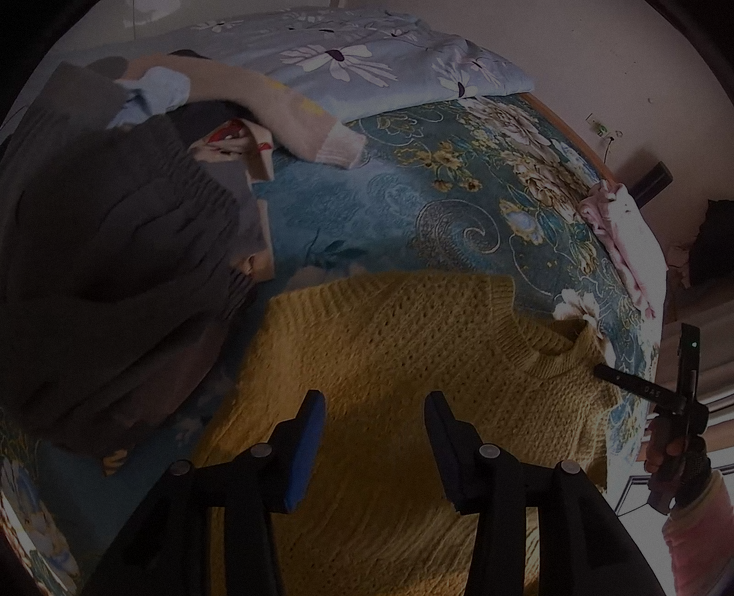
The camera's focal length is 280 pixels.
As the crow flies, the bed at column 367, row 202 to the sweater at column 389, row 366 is 19.4 centimetres.
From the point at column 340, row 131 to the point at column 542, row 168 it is 44.3 centimetres.
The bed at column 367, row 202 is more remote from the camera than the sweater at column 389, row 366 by 8.6 centimetres.
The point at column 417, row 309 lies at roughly 23.0 centimetres from the camera.
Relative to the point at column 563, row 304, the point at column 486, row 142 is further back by 9.3 centimetres.
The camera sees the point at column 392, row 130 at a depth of 36.2 centimetres.
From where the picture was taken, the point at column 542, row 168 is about 46.1 centimetres away.
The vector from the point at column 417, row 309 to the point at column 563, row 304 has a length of 25.6 centimetres.
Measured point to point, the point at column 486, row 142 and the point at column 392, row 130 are 20.4 centimetres apart.
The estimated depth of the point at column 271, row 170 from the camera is 25.7 centimetres.
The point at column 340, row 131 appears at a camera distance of 31.2 centimetres.
